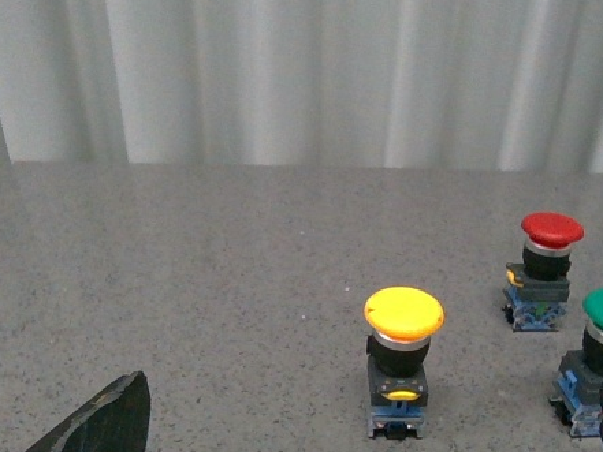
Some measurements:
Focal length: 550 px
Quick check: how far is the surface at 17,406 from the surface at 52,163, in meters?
Best guess: 0.463 m.

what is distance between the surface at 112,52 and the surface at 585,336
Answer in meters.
0.575 m

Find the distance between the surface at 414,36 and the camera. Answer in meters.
It's about 0.615 m away.

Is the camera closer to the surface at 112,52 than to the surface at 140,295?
no

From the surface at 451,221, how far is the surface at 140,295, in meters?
They're about 0.302 m apart.

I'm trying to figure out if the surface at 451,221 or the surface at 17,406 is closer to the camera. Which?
The surface at 17,406 is in front.

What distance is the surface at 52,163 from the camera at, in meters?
Approximately 0.705 m.

